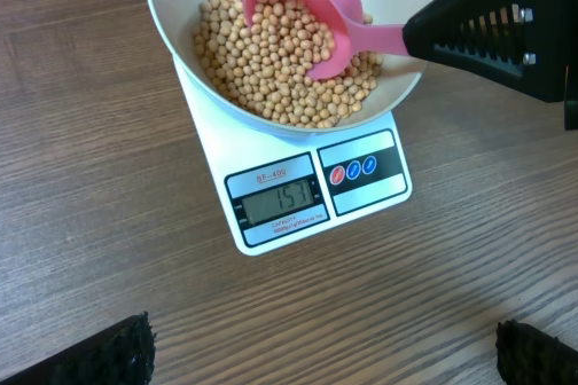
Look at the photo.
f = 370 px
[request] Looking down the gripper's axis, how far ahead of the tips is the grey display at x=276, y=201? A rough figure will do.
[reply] 19 centimeters
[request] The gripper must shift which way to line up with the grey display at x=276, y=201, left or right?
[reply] left
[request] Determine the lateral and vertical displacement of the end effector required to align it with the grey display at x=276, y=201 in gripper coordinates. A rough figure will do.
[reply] left: 4 centimeters, down: 5 centimeters
